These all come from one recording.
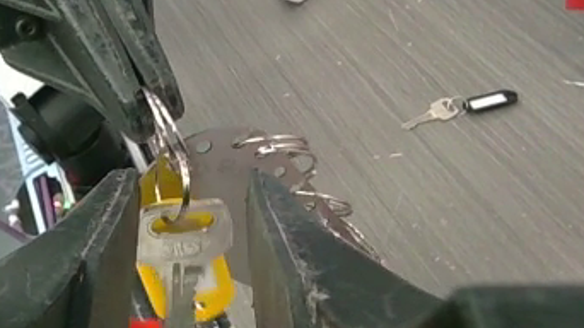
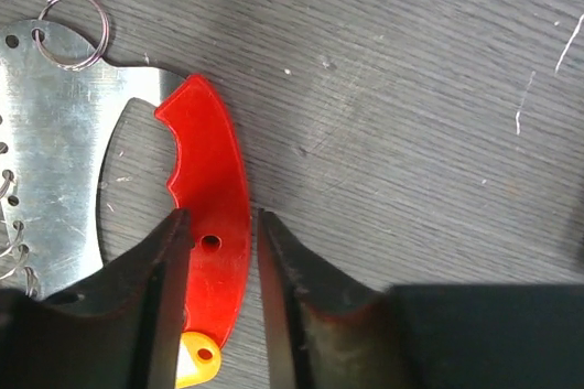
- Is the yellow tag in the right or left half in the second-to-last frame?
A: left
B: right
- A
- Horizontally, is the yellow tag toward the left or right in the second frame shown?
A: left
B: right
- A
